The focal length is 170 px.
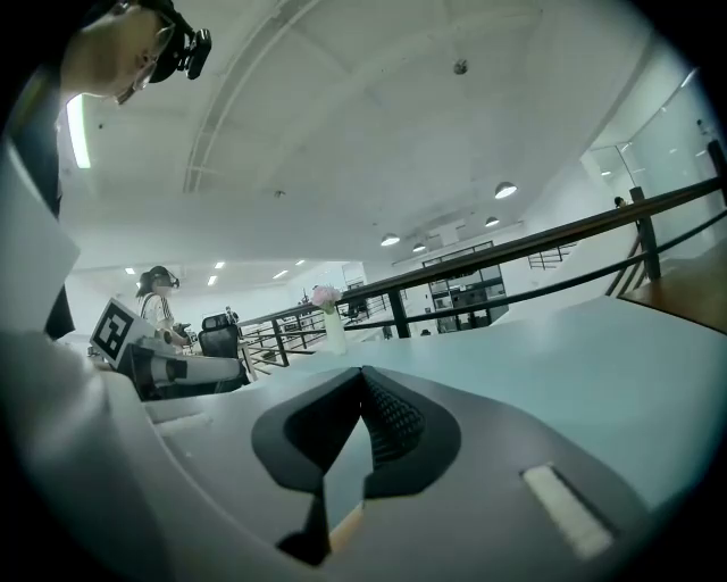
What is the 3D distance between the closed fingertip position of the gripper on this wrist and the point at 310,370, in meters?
0.586

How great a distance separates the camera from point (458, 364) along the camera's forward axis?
374mm

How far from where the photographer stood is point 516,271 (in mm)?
5709

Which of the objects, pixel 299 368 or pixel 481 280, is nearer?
pixel 299 368

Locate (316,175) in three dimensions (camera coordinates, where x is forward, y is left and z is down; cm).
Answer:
(310.8, 94.3, -221.0)

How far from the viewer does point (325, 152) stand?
8.646 ft

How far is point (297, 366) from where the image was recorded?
663 mm

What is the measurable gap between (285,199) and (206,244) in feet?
6.286

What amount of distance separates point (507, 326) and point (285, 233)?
4.119 metres

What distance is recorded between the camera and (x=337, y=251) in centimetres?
488.5

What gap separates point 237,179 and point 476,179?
5.932 metres

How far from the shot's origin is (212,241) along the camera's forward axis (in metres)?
2.616

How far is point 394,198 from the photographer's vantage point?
4.591 m

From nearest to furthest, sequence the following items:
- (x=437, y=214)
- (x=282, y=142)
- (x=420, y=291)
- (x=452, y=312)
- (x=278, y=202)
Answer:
(x=452, y=312)
(x=282, y=142)
(x=278, y=202)
(x=437, y=214)
(x=420, y=291)

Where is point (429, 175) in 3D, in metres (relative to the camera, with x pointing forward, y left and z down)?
(3.841, -1.717, -2.792)

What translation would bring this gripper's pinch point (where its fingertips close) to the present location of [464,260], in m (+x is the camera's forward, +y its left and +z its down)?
(0.571, -0.441, -0.155)

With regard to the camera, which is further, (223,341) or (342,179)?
(342,179)

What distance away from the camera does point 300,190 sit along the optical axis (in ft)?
11.127

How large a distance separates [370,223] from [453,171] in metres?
2.898

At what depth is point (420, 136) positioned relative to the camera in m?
2.626

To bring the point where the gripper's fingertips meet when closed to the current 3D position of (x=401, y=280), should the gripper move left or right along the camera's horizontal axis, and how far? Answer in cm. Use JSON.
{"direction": "right", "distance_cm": 19.9}

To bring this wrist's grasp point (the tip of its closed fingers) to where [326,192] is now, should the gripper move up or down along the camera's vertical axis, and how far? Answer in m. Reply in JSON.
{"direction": "up", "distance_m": 2.200}

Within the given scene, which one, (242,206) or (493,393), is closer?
(493,393)

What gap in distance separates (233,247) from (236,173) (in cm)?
139.4

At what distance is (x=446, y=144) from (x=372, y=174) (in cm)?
176.4

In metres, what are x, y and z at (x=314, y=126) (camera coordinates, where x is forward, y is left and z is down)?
(2.060, 0.752, -2.434)

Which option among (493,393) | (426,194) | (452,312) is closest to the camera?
(493,393)
